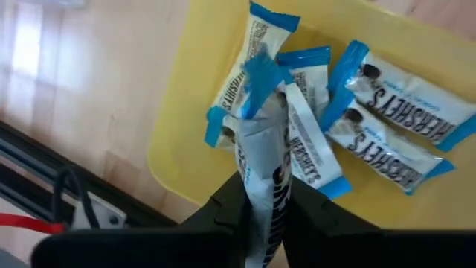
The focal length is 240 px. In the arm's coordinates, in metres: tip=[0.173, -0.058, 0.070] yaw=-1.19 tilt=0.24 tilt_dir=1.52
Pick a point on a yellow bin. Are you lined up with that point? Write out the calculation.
Yellow bin: pixel (412, 211)
Where the gripper would land: (262, 178)
Error right in the image ≈ 0.100 m
Error up in the image ≈ -0.052 m
Image right, in the arm's axes = (cos(yaw), sin(yaw)) = (cos(-1.19), sin(-1.19)) = (0.372, -0.928)
Image up, in the arm's axes = (-sin(yaw), cos(yaw)) = (0.928, 0.372)
Move = error right × image right + error up × image up = 0.100 × (0.372, -0.928) + (-0.052) × (0.928, 0.372) = (-0.011, -0.112) m
New position = tip + move = (0.173, -0.058) + (-0.011, -0.112) = (0.162, -0.170) m
Length of the move = √((-0.011)² + (-0.112)²) = 0.113 m
Lined up (within 0.02 m)? 0.113 ≥ 0.02, so no
